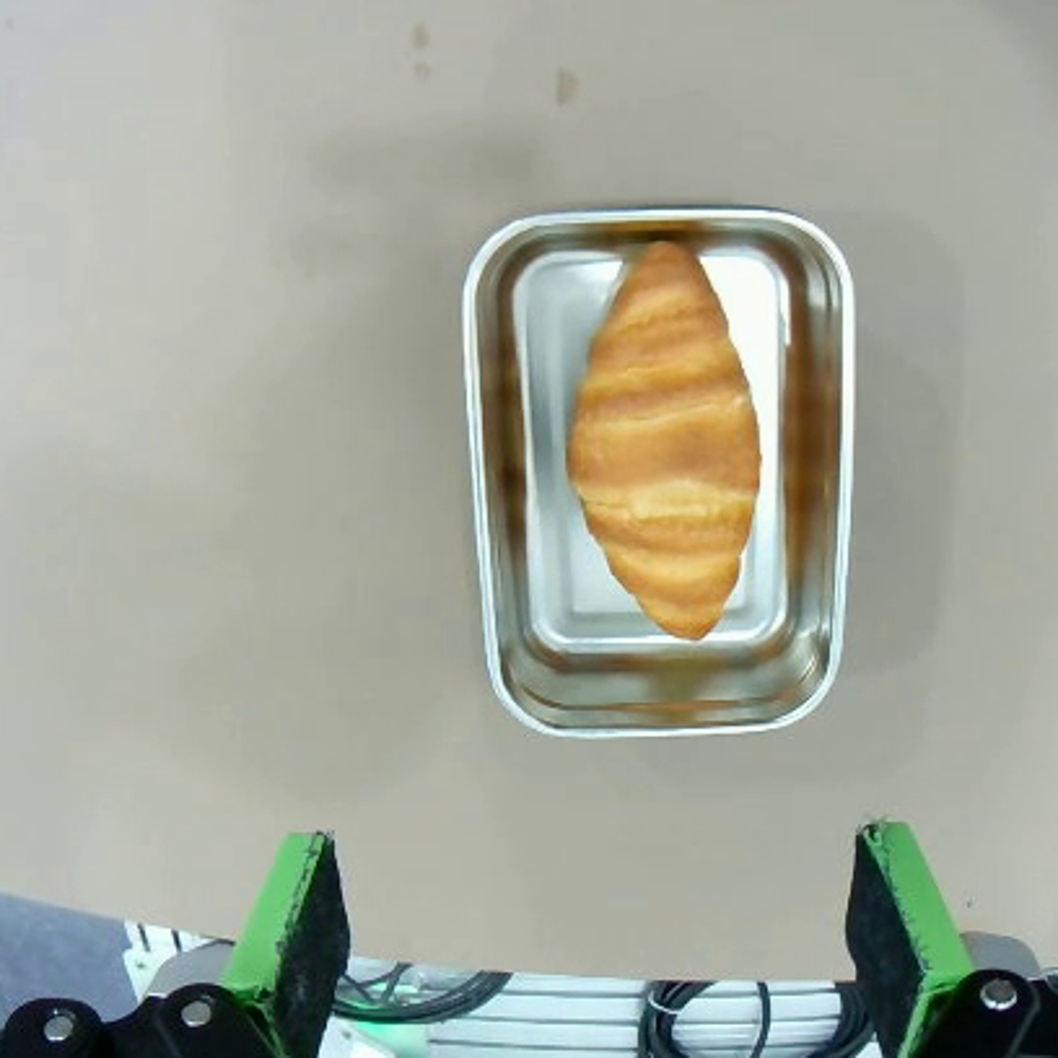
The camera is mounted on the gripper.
### If I'm looking through this camera, how far away is the golden croissant at (665, 452)? Measure in millimeters. Roughly is fine. Leave out the unit.
312

### Roughly how long would you say the golden croissant at (665, 452) is? Measure in millimeters. Roughly is fine. Leave out the unit.
124

### What would you say the width of the golden croissant at (665, 452) is? Measure in millimeters. Roughly is fine. Leave out the unit.
64

